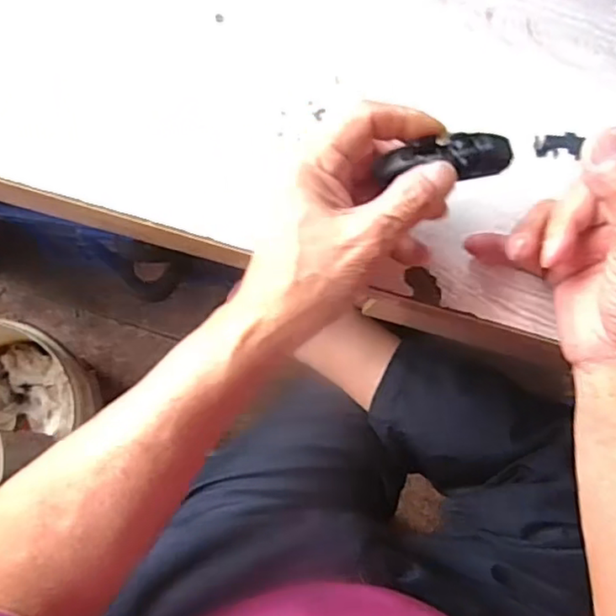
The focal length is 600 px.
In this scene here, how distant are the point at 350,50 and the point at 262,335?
207 millimetres

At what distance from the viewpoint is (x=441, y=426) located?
566 millimetres

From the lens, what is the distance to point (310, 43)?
389 mm

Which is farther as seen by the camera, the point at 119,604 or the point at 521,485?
the point at 521,485

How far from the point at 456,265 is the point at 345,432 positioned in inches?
9.86

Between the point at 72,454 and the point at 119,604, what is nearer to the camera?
the point at 72,454

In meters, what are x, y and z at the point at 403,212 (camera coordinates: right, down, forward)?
(0.046, -0.045, 0.293)

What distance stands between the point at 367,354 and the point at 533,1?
302mm

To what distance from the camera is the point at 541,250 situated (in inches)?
13.21

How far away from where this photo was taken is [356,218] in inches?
11.45

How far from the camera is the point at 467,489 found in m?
0.551

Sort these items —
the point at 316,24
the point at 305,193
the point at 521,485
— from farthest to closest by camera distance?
1. the point at 521,485
2. the point at 316,24
3. the point at 305,193

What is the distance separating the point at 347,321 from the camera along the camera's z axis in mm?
544

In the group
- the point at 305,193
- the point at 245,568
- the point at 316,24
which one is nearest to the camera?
the point at 305,193

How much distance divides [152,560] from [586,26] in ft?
1.564

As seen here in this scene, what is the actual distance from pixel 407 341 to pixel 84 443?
34.5 cm

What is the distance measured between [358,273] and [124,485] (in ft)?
0.520

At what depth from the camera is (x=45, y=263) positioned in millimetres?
1024

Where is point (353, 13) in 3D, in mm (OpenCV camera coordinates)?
(29, -187, 395)

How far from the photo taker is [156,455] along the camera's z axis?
0.986 ft

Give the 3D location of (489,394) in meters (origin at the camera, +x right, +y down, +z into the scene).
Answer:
(0.166, 0.081, 0.555)

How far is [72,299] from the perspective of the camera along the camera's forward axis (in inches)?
42.73
